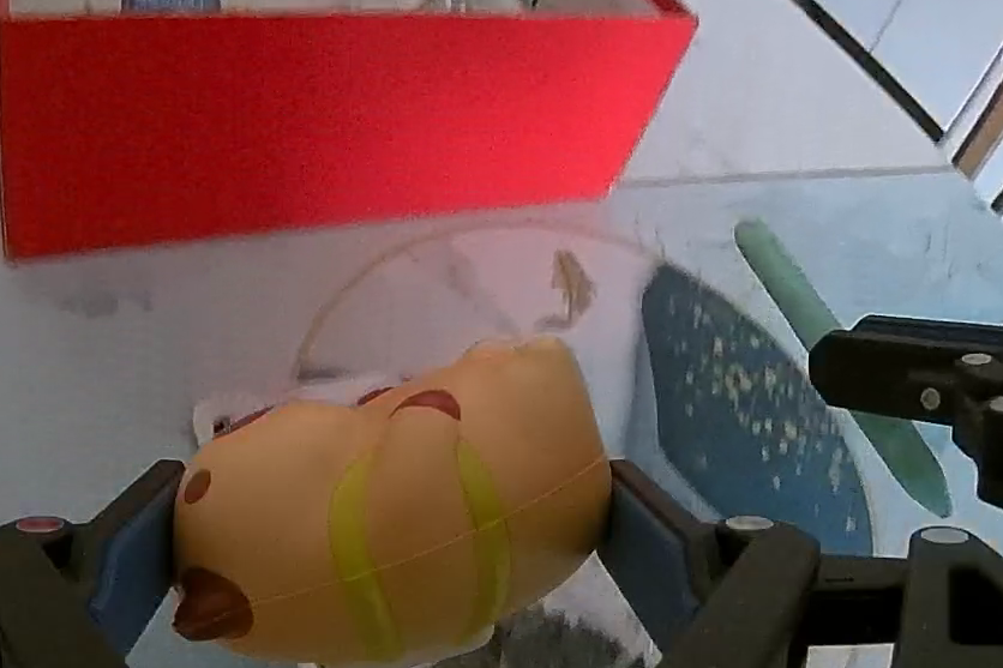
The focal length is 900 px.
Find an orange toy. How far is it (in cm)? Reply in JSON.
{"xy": [373, 533], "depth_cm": 11.9}
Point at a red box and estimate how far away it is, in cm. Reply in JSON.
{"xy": [239, 121], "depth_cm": 30.6}
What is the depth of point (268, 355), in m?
0.320
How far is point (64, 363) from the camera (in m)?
0.294
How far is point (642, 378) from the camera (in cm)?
35.8
